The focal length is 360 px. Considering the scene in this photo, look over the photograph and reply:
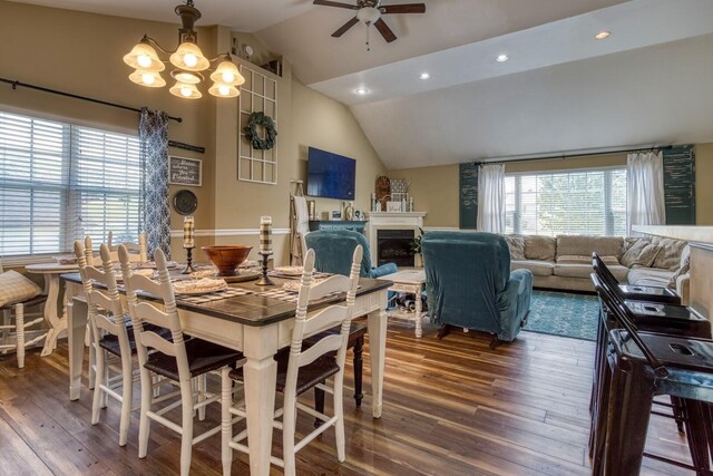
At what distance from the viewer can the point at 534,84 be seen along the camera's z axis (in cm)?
562

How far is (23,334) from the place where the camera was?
2.99 m

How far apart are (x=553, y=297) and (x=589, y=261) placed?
1.06m

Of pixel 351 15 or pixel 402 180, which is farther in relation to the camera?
pixel 402 180

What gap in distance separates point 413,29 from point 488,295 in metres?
3.27

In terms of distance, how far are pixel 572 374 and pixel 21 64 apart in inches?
207

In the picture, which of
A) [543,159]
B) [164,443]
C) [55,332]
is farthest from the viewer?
[543,159]

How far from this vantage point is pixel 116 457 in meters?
1.73

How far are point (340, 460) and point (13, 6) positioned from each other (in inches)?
175

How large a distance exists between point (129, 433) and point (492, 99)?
645 cm

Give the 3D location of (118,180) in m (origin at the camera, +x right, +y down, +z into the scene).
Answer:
(-2.61, -0.64, 3.93)

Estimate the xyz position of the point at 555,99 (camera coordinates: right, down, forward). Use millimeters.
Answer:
(3220, -2237, 5793)

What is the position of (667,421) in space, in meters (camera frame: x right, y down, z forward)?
(1.80, 1.06, 2.07)

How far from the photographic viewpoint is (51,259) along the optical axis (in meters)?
3.37

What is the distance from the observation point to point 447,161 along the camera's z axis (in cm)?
774

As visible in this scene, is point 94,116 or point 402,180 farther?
point 402,180

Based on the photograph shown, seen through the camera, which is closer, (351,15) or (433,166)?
(351,15)

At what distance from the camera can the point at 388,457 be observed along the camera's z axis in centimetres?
173

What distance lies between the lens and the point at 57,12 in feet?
11.0

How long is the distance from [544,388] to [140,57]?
11.2 ft

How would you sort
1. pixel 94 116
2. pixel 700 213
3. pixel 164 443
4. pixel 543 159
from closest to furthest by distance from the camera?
pixel 164 443, pixel 94 116, pixel 700 213, pixel 543 159

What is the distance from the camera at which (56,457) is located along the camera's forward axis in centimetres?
172

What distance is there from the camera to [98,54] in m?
3.63
